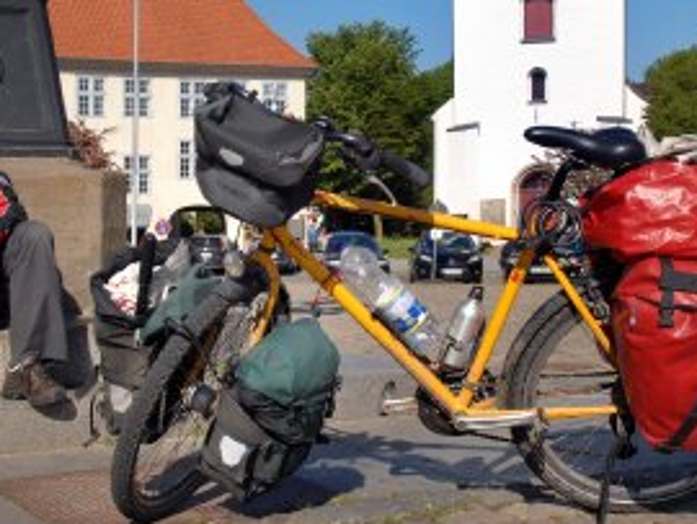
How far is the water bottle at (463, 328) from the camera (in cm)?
475.8
